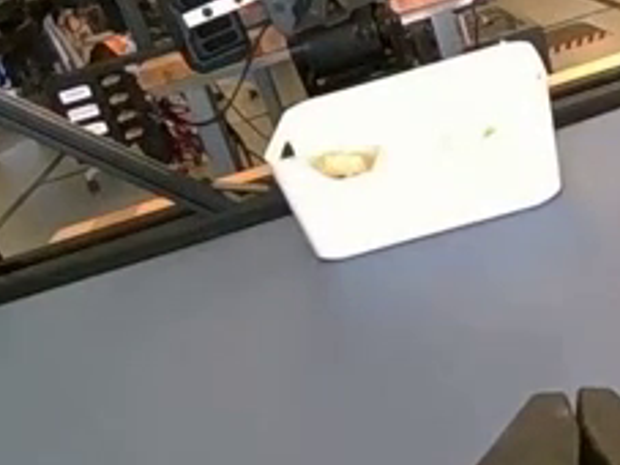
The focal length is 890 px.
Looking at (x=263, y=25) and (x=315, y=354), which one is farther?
(x=263, y=25)

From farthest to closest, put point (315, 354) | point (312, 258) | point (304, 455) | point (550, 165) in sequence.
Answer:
1. point (312, 258)
2. point (550, 165)
3. point (315, 354)
4. point (304, 455)

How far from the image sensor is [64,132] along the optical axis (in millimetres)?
736

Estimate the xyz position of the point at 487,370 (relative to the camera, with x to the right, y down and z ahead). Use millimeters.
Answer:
(88, 68, 431)

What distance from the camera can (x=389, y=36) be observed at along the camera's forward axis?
66.7 centimetres

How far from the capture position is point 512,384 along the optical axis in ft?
1.355

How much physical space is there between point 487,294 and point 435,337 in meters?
0.048

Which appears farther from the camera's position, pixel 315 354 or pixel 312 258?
pixel 312 258

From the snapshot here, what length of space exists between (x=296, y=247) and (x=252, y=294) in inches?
2.79

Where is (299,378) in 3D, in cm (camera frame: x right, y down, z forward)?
(-0.5, 8.0, 49.2)

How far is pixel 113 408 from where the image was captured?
541 millimetres

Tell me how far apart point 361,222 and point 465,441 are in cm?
24.9

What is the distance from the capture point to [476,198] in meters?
0.595

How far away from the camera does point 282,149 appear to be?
0.652m

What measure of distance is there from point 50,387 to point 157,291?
12.2 cm

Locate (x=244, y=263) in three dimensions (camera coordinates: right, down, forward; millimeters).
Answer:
(-46, 24, 688)

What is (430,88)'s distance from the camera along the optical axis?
0.688m

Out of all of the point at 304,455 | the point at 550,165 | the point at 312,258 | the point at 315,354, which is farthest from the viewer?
the point at 312,258

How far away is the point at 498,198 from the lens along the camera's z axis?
0.593 m

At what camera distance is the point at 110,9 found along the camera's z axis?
8.659 ft

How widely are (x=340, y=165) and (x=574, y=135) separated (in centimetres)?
20.9

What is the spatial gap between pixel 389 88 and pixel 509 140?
145mm
